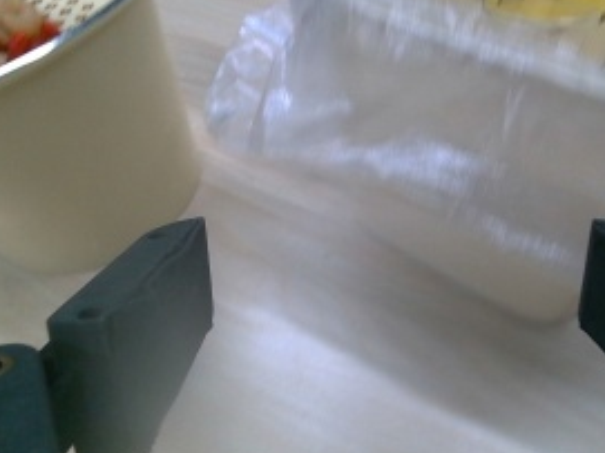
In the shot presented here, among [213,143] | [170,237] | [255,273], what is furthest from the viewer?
[213,143]

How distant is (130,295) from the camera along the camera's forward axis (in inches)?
2.87

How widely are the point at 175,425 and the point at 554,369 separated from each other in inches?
7.45

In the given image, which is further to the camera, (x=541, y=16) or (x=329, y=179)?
(x=329, y=179)

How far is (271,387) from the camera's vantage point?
0.816 feet

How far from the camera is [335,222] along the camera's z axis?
0.30 m

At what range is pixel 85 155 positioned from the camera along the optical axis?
24.6cm

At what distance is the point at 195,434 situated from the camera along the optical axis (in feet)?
0.79

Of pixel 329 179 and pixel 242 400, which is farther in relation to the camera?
pixel 329 179

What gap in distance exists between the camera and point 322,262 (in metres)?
0.29

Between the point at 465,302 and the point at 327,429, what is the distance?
3.87 inches

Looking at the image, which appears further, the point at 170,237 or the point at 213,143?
the point at 213,143

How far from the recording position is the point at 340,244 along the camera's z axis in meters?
0.29

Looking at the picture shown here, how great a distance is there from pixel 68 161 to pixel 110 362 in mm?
199

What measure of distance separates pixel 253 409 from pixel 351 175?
15.6cm

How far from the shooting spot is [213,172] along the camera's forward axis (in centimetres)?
34.3

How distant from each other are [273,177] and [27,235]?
0.14m

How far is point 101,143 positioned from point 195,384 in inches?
5.07

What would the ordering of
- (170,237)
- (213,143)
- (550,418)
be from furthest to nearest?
(213,143) → (550,418) → (170,237)

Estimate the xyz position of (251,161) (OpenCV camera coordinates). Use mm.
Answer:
(-35, -45, 343)

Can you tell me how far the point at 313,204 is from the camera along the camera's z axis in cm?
31.3

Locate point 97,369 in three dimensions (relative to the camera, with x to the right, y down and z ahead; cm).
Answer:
(-2.7, 1.9, 6.9)

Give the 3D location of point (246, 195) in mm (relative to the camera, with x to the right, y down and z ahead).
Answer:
(-36, -21, 326)
